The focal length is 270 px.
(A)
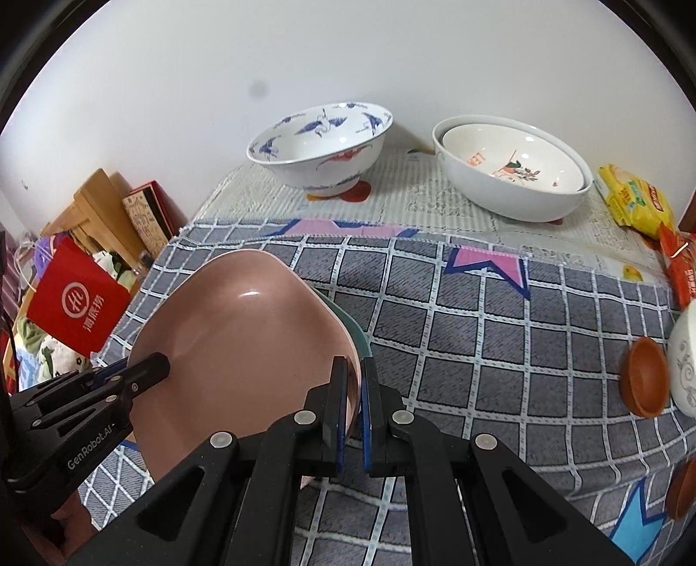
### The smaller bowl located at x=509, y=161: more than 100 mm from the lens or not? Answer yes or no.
yes

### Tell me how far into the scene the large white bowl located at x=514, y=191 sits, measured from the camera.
approx. 193 mm

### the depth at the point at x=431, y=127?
approx. 329 mm

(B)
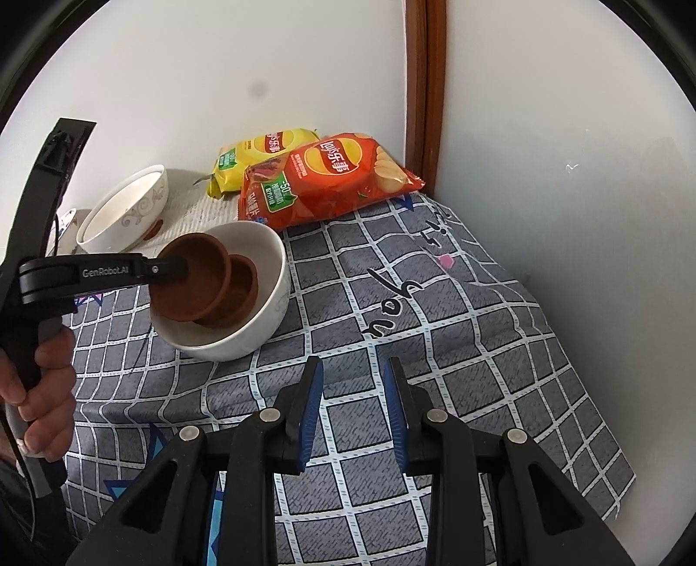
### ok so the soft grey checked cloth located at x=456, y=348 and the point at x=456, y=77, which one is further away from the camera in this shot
the point at x=456, y=77

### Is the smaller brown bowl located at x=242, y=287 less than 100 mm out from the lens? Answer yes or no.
no

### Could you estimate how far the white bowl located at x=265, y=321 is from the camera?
approx. 171 mm

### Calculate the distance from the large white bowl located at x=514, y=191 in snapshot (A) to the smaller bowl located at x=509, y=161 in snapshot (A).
approx. 157 mm

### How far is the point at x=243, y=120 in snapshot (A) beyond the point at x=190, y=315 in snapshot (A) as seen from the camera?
approx. 206 mm

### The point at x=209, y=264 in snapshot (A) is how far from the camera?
approx. 163 mm

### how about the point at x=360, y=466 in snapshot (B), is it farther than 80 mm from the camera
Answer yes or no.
yes

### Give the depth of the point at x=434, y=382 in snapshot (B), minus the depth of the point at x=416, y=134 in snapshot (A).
-161 mm

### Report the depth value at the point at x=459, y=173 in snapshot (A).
approx. 223 mm

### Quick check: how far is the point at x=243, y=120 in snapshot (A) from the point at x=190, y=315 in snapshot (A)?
approx. 391 mm

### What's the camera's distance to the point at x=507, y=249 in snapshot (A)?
approx. 217 mm

